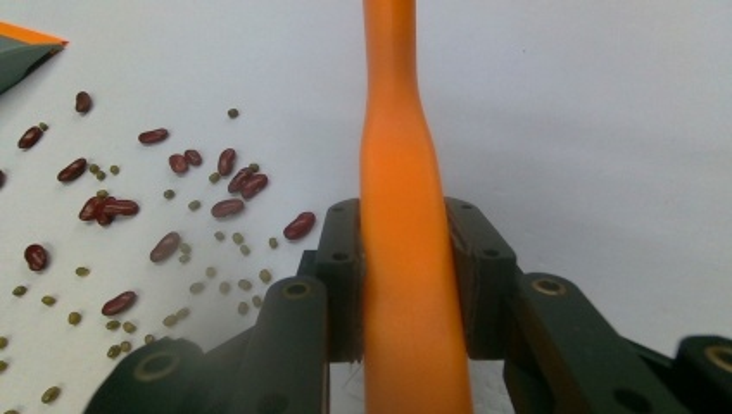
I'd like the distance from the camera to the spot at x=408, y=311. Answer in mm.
Approximately 75 millimetres.
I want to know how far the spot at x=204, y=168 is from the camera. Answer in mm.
Its depth is about 200 millimetres.
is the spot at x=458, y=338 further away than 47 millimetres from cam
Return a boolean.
True
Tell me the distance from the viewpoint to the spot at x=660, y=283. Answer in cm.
The depth is 14.4 centimetres.
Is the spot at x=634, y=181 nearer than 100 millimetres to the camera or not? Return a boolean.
False
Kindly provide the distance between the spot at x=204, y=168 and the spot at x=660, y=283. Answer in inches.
Around 8.4 inches, point to point.
